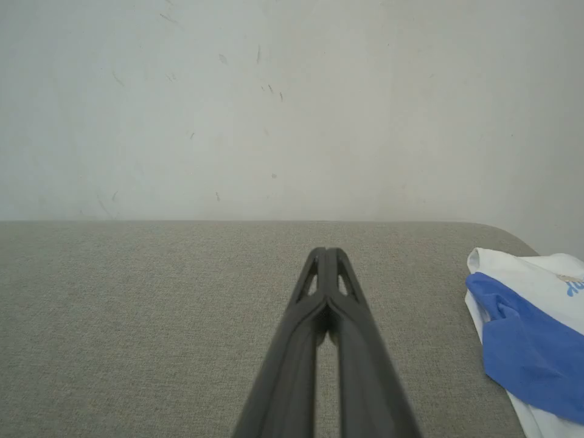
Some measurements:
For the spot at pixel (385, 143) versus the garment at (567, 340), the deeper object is the spot at pixel (385, 143).
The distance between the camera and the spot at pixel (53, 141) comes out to 0.633 m.
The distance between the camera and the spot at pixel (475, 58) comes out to 0.468 m.
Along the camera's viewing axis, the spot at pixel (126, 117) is 0.591 m out.
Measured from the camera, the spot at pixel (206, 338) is 0.272 m away.
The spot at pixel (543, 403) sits 0.193 m from the camera.
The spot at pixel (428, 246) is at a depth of 0.409 m.
